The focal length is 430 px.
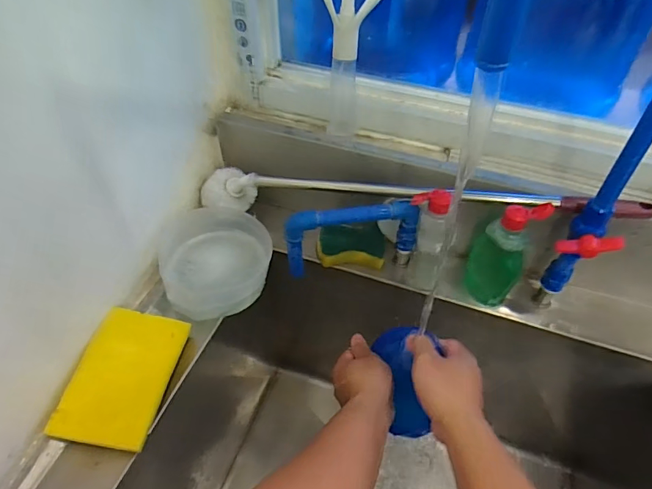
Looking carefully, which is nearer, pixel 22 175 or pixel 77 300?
pixel 22 175

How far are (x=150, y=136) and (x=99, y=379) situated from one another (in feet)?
0.939

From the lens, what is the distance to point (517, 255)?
543mm

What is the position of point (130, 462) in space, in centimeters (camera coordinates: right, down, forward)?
(-20.2, 22.5, 45.5)

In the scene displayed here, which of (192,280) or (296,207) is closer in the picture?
(192,280)

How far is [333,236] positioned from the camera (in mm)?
654

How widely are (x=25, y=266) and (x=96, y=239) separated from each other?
8.9 cm

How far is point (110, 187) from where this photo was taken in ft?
1.597

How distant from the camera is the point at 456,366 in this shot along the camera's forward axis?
426 millimetres

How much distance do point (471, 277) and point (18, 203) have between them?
20.72 inches

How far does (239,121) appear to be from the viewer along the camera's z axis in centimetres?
62.9

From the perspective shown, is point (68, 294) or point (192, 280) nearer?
point (68, 294)

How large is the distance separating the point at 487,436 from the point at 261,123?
485 millimetres

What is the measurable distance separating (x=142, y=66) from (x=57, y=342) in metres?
0.314

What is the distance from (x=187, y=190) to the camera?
2.148 feet

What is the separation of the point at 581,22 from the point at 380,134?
0.315m

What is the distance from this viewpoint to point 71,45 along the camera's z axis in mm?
408

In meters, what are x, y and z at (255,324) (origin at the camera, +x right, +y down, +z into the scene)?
(-0.117, 0.135, 0.732)

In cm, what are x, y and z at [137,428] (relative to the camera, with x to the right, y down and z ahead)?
(-19.7, 19.3, 46.1)

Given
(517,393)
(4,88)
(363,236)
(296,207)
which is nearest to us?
(4,88)

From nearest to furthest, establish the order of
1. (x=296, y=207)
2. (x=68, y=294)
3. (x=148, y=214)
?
1. (x=68, y=294)
2. (x=148, y=214)
3. (x=296, y=207)

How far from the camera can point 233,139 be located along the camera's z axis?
0.657 meters

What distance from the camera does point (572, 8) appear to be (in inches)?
23.19
